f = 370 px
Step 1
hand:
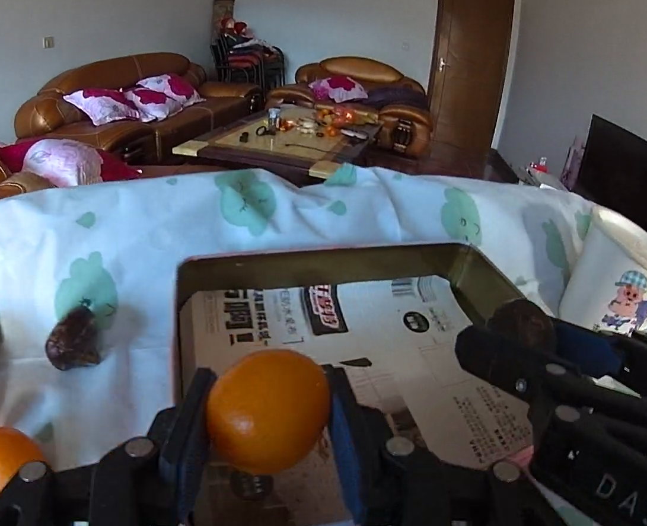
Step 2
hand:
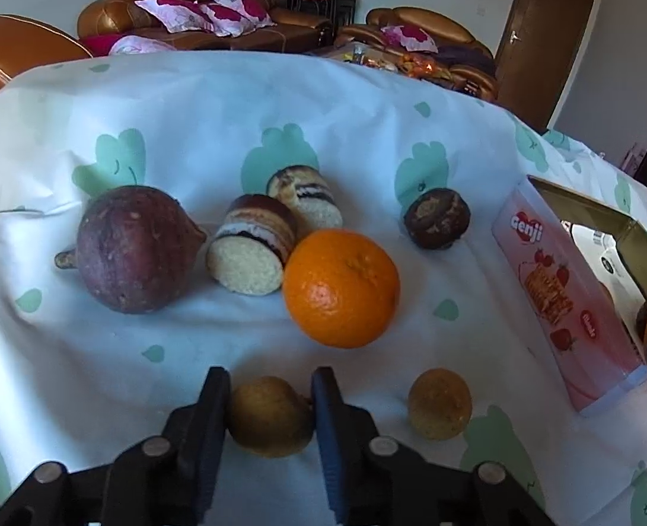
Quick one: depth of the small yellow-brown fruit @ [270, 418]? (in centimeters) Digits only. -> 9.8
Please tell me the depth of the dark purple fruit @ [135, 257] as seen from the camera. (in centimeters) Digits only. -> 10.9
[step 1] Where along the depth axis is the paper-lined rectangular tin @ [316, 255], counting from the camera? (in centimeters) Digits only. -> 21.9
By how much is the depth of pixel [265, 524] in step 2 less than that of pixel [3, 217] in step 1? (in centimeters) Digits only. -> 9.1
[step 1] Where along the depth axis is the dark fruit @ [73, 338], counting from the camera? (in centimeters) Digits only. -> 15.2
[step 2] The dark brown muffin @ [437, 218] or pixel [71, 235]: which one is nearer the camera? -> pixel [71, 235]
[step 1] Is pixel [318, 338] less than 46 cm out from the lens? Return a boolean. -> true
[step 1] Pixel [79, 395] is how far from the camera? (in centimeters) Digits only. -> 15.2
